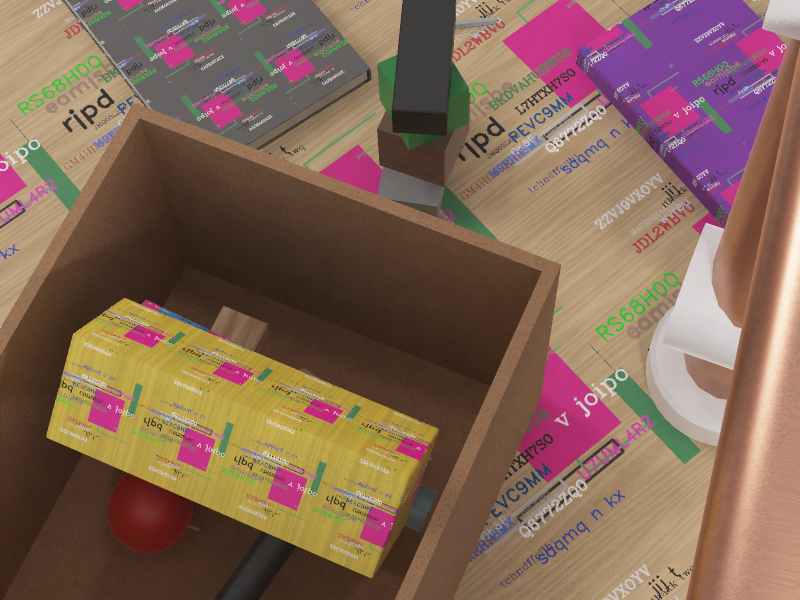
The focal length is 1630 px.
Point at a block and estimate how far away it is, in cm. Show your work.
Location: (424, 67)
Edges: (396, 64), (451, 68)
Size in pixels = √((451 - 396)² + (68 - 64)²) = 55 px
Actual size ≈ 3.9 cm
Distance from the camera = focal length · actual size / size in pixels = 1630 · 3.9 / 55 = 115.6 cm
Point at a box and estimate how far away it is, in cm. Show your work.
Location: (241, 434)
Edges: (66, 362), (411, 506)
Size in pixels = √((411 - 66)² + (506 - 362)²) = 374 px
Actual size ≈ 22.0 cm
Distance from the camera = focal length · actual size / size in pixels = 1630 · 22.0 / 374 = 95.9 cm
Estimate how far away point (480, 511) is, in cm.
110.4
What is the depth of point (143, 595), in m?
1.152
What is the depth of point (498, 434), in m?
1.033
